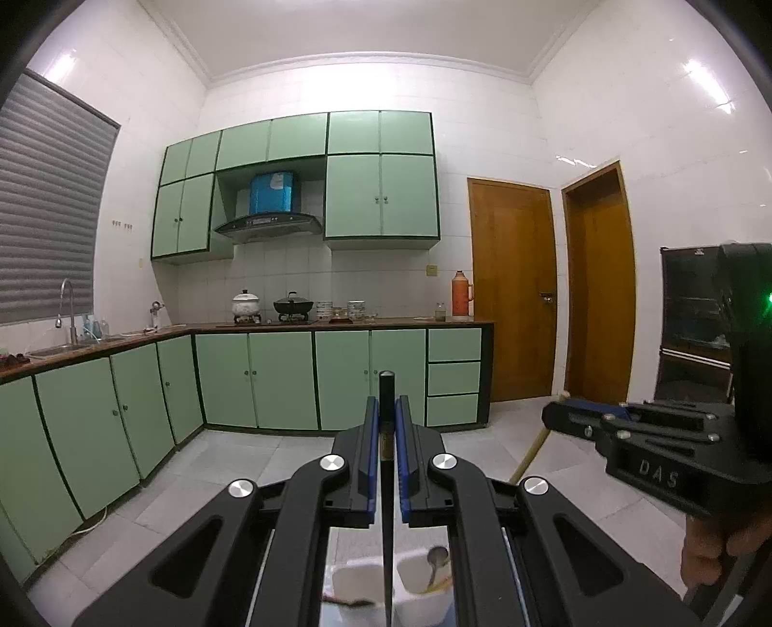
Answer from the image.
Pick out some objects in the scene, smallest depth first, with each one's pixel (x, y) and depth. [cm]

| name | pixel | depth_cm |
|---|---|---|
| metal ladle | [437, 556] | 29.0 |
| black range hood | [259, 226] | 189.0 |
| glass jar | [440, 312] | 197.4 |
| white pot | [245, 304] | 203.3 |
| orange thermos | [462, 292] | 204.6 |
| brown wooden door | [601, 270] | 207.5 |
| brown wooden door | [515, 275] | 246.2 |

